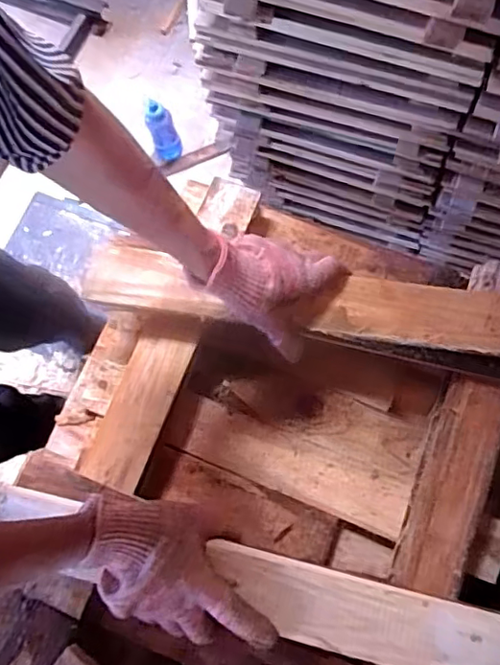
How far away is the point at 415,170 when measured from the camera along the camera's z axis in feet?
3.701

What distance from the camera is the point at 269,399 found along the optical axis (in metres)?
0.627

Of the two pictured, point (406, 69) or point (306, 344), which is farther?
point (406, 69)

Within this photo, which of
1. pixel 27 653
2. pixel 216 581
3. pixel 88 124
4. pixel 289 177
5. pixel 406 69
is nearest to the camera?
pixel 88 124

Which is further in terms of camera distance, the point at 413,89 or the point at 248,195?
the point at 413,89

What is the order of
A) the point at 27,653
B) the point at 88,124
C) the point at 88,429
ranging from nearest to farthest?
the point at 88,124 → the point at 27,653 → the point at 88,429

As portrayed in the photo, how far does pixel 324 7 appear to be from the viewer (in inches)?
33.46

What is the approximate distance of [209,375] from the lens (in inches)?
25.23

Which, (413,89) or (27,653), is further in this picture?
(413,89)

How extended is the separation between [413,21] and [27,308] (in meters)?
0.671

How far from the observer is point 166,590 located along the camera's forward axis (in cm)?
46.5

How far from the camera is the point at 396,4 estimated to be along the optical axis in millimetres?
789

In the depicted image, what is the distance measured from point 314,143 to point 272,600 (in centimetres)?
95.5

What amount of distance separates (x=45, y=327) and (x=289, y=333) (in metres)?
0.299

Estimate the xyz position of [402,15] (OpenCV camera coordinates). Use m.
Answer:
(0.228, -0.467, 0.803)

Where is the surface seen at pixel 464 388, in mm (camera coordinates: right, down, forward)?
(229, 60, 572)

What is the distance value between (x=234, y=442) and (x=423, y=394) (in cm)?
22.2

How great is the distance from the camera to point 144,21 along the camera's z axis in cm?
233.0

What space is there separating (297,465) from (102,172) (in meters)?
0.362

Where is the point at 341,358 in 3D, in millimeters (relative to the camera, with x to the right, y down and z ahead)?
(106, 30, 623)

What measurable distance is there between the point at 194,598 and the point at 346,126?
35.85 inches

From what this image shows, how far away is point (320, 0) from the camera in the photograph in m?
0.842

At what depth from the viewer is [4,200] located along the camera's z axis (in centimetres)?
134.5
